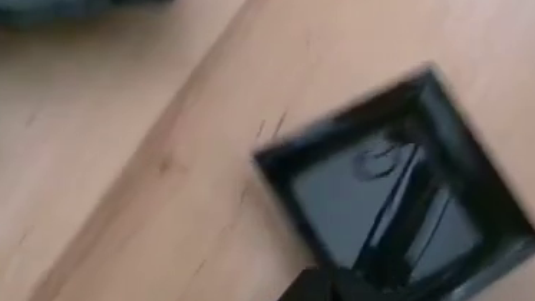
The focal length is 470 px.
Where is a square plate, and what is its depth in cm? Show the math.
Location: (405, 207)
Edge pixels: (341, 112), (463, 299)
Size in pixels = sqrt((463 - 341)**2 + (299 - 112)**2) = 223 px
True size ~ 6.5 cm
Depth = focal length * true size / size in pixels = 470 * 6.5 / 223 = 13.7 cm
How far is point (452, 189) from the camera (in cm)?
14.1
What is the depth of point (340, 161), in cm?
13.9
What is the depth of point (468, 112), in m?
0.155
